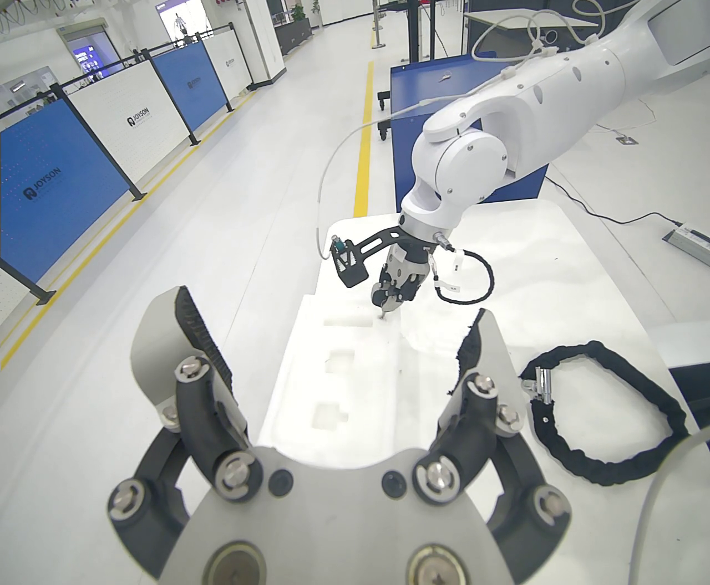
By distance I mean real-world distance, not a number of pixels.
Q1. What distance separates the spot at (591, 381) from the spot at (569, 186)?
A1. Best guess: 5.9 ft.

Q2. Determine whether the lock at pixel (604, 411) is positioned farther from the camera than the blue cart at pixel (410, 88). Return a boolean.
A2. False

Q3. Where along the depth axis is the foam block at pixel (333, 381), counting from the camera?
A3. The camera is 1.4 ft from the foam block at pixel (333, 381).

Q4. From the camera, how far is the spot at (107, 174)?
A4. I'd estimate 8.2 ft.

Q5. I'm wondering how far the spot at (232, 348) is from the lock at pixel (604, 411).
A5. 4.3 ft

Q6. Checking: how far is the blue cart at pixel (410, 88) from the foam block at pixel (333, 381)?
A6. I'd say 3.0 ft.

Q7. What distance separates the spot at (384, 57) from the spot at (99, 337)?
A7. approx 19.2 ft

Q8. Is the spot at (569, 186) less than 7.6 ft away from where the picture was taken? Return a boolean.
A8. True

